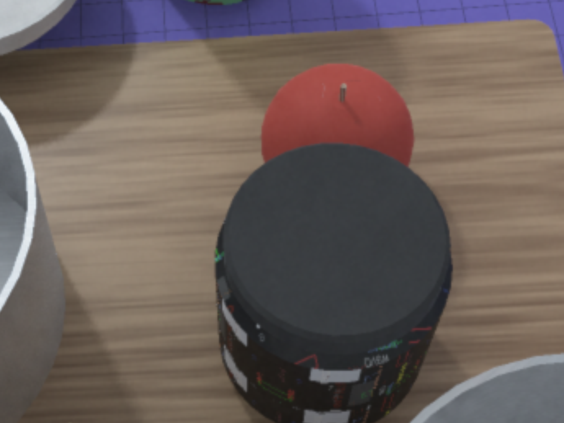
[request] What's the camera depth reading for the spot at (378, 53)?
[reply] 56.5 cm
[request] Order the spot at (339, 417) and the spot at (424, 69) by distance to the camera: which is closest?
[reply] the spot at (339, 417)
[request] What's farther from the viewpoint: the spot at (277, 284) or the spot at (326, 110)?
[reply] the spot at (326, 110)
